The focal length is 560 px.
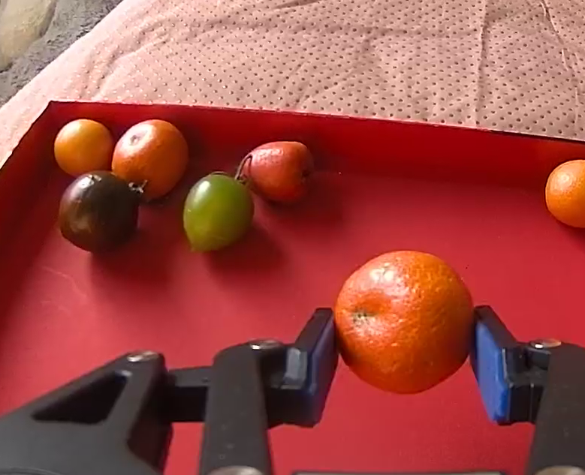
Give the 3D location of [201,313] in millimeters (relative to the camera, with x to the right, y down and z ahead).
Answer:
(-39, 32, 237)

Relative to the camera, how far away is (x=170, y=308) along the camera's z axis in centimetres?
23.9

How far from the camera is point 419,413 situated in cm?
20.4

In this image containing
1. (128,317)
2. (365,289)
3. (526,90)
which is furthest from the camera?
(526,90)

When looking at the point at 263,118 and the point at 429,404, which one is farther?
the point at 263,118

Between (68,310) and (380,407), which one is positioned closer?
(380,407)

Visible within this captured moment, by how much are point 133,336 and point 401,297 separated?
13.8 centimetres

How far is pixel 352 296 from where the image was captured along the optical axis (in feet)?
0.471

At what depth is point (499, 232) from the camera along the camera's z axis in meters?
0.251

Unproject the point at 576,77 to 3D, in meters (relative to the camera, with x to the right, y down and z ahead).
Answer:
(0.185, -0.105, 0.323)

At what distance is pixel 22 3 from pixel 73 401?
947 mm

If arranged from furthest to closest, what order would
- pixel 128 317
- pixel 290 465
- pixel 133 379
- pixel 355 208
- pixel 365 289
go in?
pixel 355 208, pixel 128 317, pixel 290 465, pixel 365 289, pixel 133 379

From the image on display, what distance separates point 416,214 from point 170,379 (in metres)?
0.183

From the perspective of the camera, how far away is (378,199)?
0.879 ft

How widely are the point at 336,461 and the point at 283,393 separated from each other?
0.345 ft

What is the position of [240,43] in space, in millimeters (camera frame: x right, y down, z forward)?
(-38, -130, 362)

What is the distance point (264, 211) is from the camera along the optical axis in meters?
0.268

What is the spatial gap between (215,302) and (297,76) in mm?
162

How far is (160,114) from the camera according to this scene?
27.7 centimetres

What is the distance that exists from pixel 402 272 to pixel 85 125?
20.4cm

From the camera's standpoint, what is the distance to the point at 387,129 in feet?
0.855

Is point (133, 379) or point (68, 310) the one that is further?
point (68, 310)

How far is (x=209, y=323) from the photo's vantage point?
0.234 meters
